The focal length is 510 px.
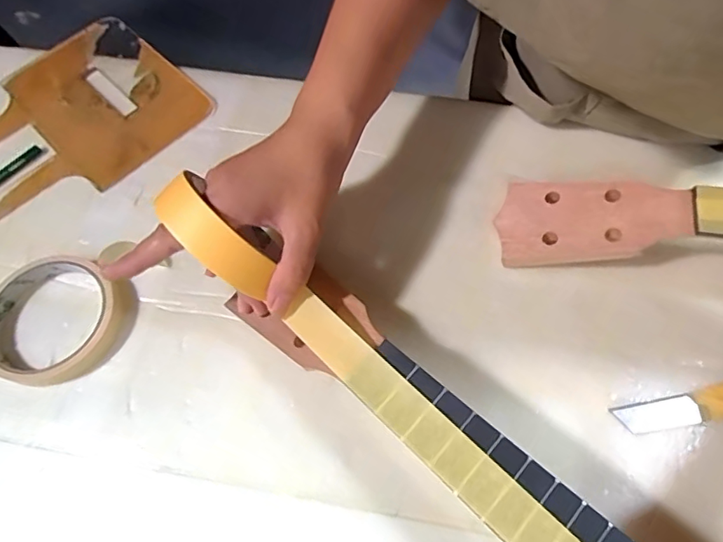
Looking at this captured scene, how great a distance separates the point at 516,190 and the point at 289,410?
0.738ft

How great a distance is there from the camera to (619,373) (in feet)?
1.06

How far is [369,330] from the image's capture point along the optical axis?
306mm

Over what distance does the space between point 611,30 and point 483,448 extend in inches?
7.96

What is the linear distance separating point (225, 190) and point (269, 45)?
165.6 centimetres

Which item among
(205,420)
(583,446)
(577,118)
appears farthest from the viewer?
(577,118)

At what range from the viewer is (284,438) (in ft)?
1.08

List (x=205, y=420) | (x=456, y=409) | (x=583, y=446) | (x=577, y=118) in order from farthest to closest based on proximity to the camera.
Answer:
(x=577, y=118)
(x=205, y=420)
(x=583, y=446)
(x=456, y=409)

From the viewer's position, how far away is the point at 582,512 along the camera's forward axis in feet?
0.78

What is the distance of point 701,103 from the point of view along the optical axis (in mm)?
224

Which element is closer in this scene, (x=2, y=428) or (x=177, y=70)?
(x=2, y=428)

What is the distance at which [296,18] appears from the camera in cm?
176.6

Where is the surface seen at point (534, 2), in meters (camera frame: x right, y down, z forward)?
(0.077, -0.120, 0.222)

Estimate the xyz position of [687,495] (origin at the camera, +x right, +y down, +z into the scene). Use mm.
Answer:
(196, 135, 293)

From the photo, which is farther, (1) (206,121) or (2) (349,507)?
(1) (206,121)

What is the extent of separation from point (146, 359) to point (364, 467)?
0.551 feet

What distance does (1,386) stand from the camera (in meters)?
0.36

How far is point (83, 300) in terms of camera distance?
38.5 cm

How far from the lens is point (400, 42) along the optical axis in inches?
12.76

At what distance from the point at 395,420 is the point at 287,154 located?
0.529ft

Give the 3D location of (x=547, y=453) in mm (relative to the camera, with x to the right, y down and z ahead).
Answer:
(114, 112, 305)

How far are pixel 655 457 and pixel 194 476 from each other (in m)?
0.28

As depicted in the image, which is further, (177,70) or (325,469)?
(177,70)
